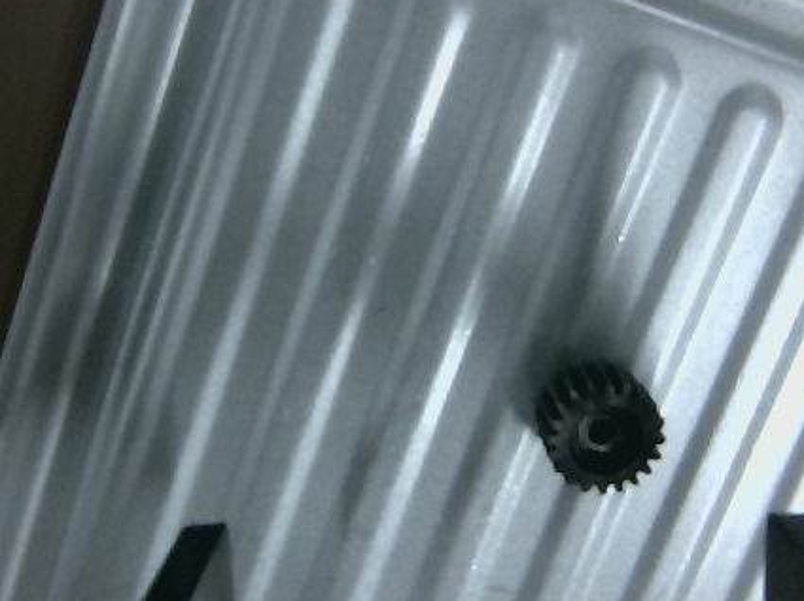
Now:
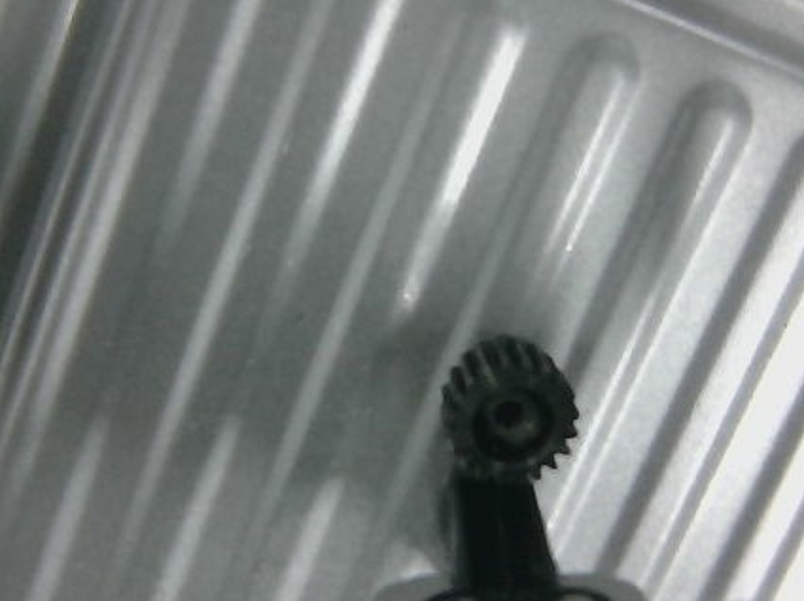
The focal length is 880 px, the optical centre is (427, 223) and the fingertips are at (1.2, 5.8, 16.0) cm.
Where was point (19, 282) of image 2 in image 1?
[133, 287]
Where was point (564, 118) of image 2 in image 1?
[614, 122]
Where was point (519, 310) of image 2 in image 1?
[578, 297]
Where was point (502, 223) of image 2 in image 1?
[561, 219]
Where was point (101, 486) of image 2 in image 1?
[207, 467]
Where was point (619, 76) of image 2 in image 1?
[663, 83]
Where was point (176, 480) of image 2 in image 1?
[274, 460]
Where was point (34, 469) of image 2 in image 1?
[148, 453]
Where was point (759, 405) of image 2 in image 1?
[797, 375]
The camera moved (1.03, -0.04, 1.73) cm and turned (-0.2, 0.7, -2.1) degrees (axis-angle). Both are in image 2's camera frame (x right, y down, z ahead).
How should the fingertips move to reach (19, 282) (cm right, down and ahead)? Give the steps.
In image 1: (133, 287)
Lens distortion: small
Without the rotation = (133, 287) rotated by (0.2, -0.7, 2.1) degrees = (119, 273)
Parallax in x = 119 - 19 = 100 px
Pixels from centre = 119 - 427 = -308 px
Depth = (focal length · move right - pixels from centre · move ahead) / parallax = (880 · 1.03 - (-308) · 1.73) / 100 = (906.4 - (-532.84)) / 100 = 1439.24 / 100 = 14.4 cm
Right of the camera = (x - centre x) · depth / focal length = (19 - 427) · 14.4 / 880 = -6.7 cm
Down from the camera = (y - centre y) · depth / focal length = (282 - 223) · 14.4 / 880 = 1.0 cm
From the fingertips = (right, down, depth) - fingertips = (-6.7, 1.0, 14.4) - (1.2, 5.8, 16.0) = (-7.9, -4.8, -1.6) cm
Between the fingers? no
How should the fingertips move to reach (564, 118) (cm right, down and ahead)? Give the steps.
In image 1: (614, 122)
Lens distortion: small
Without the rotation = (614, 122) rotated by (0.2, -0.7, 2.1) degrees = (606, 126)
Parallax in x = 606 - 564 = 42 px
Pixels from centre = 606 - 427 = 179 px
Depth = (focal length · move right - pixels from centre · move ahead) / parallax = (880 · 1.03 - 179 · 1.73) / 42 = (906.4 - 309.67) / 42 = 596.73 / 42 = 14.2 cm
Right of the camera = (x - centre x) · depth / focal length = (564 - 427) · 14.2 / 880 = 2.2 cm
Down from the camera = (y - centre y) · depth / focal length = (118 - 223) · 14.2 / 880 = -1.7 cm
From the fingertips = (right, down, depth) - fingertips = (2.2, -1.7, 14.2) - (1.2, 5.8, 16.0) = (1.0, -7.5, -1.8) cm
Between the fingers? no
